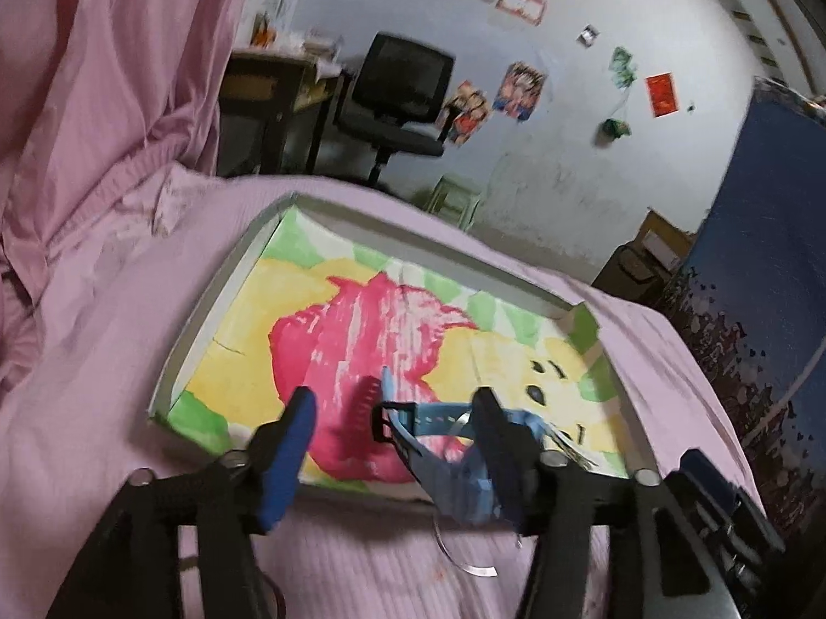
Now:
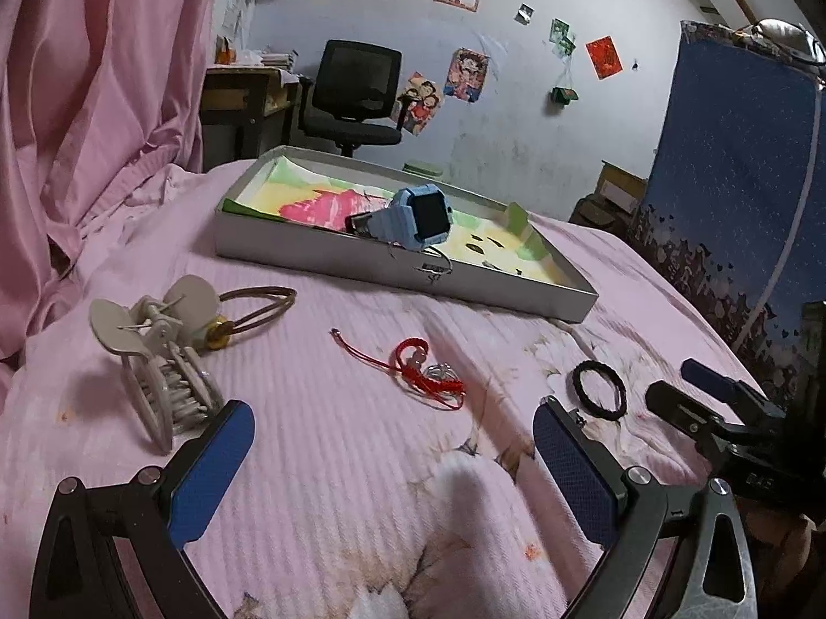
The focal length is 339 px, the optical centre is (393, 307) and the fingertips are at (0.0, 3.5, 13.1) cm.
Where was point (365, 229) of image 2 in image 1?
[404, 455]
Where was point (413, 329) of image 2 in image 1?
[446, 618]
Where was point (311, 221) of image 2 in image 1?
[316, 367]
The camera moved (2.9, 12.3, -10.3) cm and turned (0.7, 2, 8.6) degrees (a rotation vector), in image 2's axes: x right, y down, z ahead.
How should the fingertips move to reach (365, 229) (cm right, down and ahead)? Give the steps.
Match in image 1: (404, 455)
Lens distortion: small
With the camera's turn undone = (404, 455) rotated by (-0.7, -2, -8.6) degrees = (415, 457)
Disparity in y = 457 - 229 = 228 px
Pixels from centre = 457 - 307 = 150 px
Depth = (focal length * move down - pixels from centre * move ahead) / disparity = (339 * 12.3 - 150 * (-10.3)) / 228 = (4169.7 - (-1545)) / 228 = 5714.7 / 228 = 25.1 cm
Right of the camera ≈ -2.1 cm
Down from the camera ≈ -5.9 cm
Offset = (right, down, depth) - fingertips = (-2.1, -5.9, 25.1) - (0.0, 3.5, 13.1) = (-2.1, -9.4, 12.0) cm
Would the fingertips close on that exact spot? no
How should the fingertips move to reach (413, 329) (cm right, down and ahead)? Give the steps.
Match in image 1: (446, 618)
Lens distortion: too large to triangulate
Estimated depth ≈ 20.6 cm
Right of the camera = (x - centre x) * depth / focal length = (413 - 393) * 20.6 / 339 = 1.2 cm
Down from the camera = (y - centre y) * depth / focal length = (329 - 307) * 20.6 / 339 = 1.3 cm
Offset = (right, down, depth) - fingertips = (1.2, 1.3, 20.6) - (0.0, 3.5, 13.1) = (1.2, -2.2, 7.5) cm
Would the fingertips close on that exact spot? no
